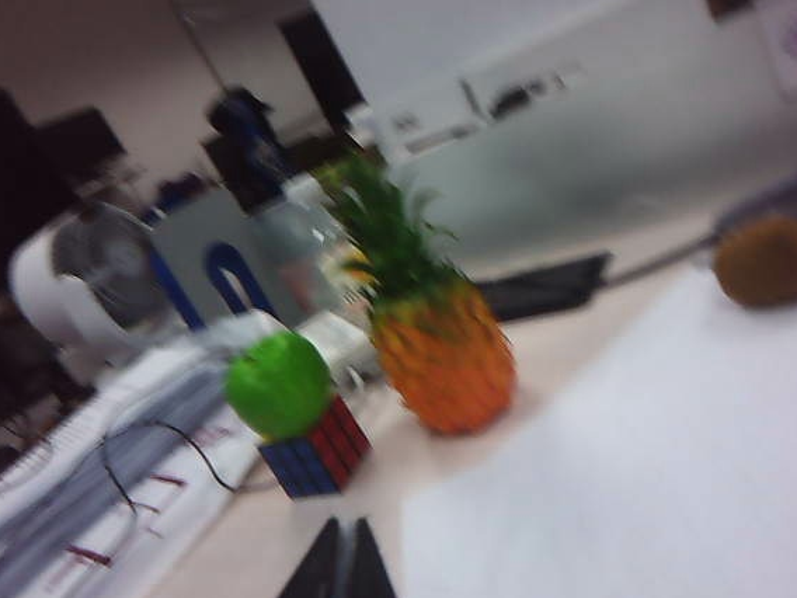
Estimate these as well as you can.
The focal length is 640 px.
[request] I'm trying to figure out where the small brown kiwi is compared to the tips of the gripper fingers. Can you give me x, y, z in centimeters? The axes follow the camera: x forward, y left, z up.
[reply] (33.7, -25.5, 5.0)
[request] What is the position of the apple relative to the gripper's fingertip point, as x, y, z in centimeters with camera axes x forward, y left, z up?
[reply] (38.4, 8.7, -4.1)
